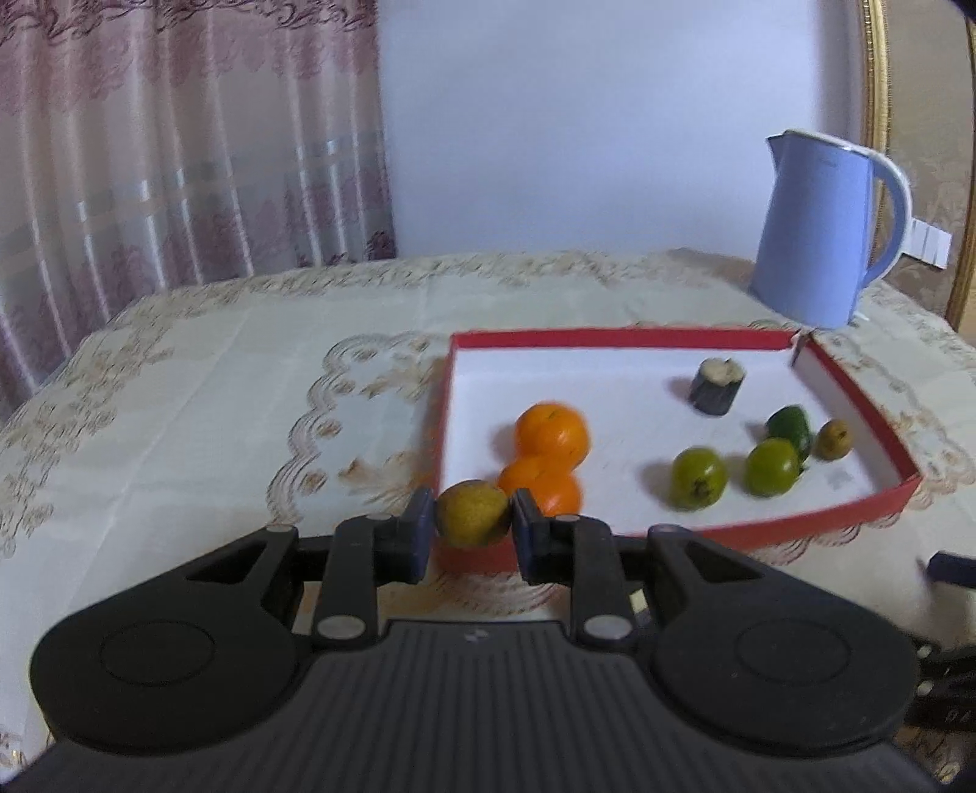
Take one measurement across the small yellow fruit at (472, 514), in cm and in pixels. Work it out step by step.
Actual size ≈ 2.0 cm
Edge pixels: (469, 480), (476, 546)
Size in pixels = √((476 − 469)² + (546 − 480)²) = 66 px
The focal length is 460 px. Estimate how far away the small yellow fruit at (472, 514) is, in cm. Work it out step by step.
Depth = focal length × actual size / size in pixels = 460 × 2.0 / 66 = 13.9 cm
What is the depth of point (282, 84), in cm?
79.4
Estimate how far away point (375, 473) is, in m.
0.265
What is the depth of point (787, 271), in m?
0.434
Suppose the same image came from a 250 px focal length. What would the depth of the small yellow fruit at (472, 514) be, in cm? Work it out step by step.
Depth = focal length × actual size / size in pixels = 250 × 2.0 / 66 = 7.6 cm
